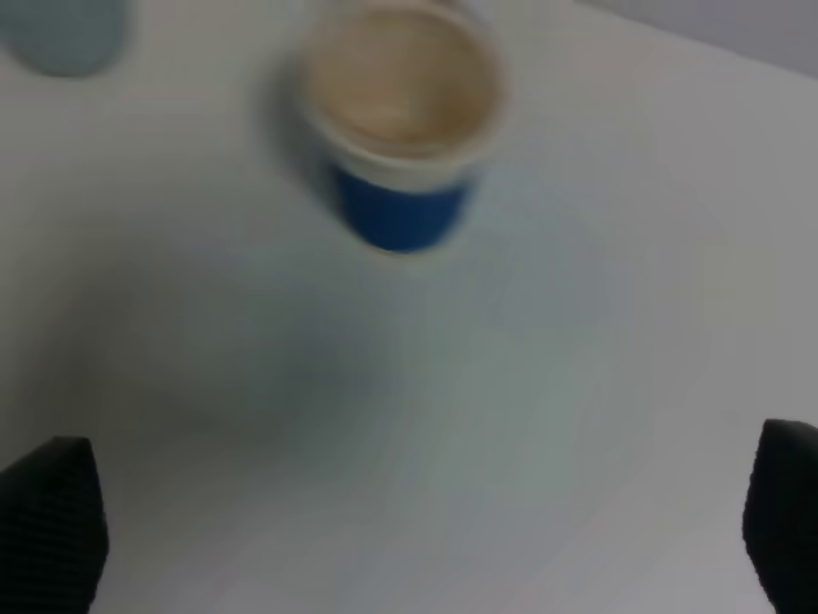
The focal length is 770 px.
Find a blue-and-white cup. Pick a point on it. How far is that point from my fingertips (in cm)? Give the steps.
Where the fingertips would meet: pixel (436, 509), depth ≈ 12.0 cm
Blue-and-white cup: pixel (401, 92), depth ≈ 29.3 cm
Forward = object depth − fingertip depth = 29.3 − 12.0 = 17.3 cm
Right of the fingertips ≈ -0.6 cm
Down from the fingertips ≈ -11.3 cm
Straight-line distance = √(forward² + right² + down²) = √(17.3² + (-0.6)² + (-11.3)²) = 20.7 cm
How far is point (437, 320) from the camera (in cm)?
33.2
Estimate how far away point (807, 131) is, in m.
0.397
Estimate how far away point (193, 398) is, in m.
0.311
